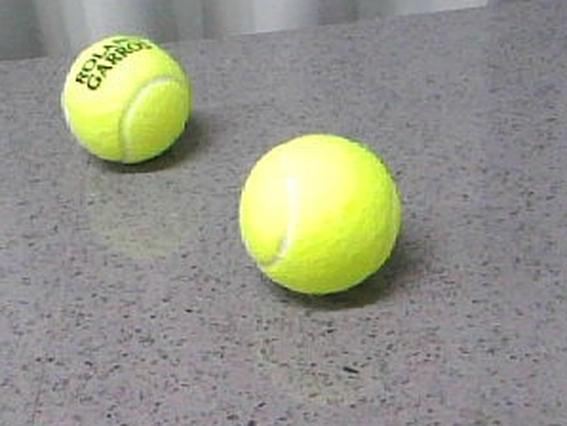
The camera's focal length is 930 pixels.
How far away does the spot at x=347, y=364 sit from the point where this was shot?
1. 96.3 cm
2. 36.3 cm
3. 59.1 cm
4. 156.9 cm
2.
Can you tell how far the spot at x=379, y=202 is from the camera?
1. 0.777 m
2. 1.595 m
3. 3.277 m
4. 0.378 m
4.
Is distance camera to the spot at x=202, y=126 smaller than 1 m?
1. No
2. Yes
2.
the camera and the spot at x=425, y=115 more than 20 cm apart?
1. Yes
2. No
1.
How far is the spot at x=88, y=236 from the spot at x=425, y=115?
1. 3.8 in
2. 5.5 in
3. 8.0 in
3.
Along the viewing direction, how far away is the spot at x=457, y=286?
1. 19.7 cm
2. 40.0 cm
2.
